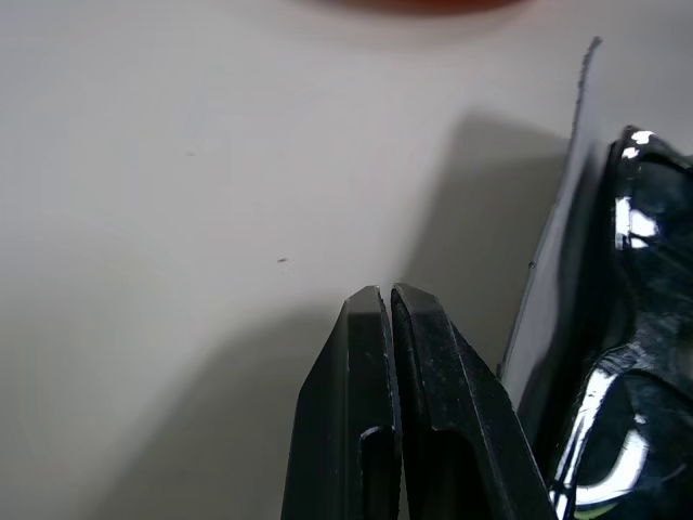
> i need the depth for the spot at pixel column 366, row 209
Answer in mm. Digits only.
127
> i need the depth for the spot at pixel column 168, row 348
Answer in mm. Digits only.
102
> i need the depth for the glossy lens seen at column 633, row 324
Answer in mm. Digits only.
95
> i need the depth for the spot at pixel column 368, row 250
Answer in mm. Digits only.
121
